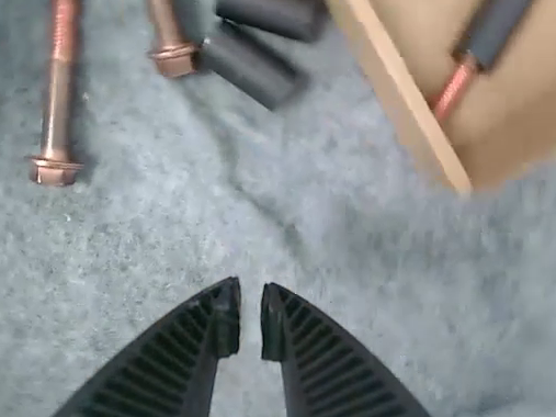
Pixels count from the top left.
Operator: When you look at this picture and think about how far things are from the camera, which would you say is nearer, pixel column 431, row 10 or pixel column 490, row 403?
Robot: pixel column 431, row 10
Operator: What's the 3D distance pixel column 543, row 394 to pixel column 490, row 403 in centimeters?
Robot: 2.5 centimetres
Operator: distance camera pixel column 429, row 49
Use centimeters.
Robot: 20.1 centimetres
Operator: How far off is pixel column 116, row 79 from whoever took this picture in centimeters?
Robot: 19.4 centimetres
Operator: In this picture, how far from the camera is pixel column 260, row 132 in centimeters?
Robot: 19.9 centimetres
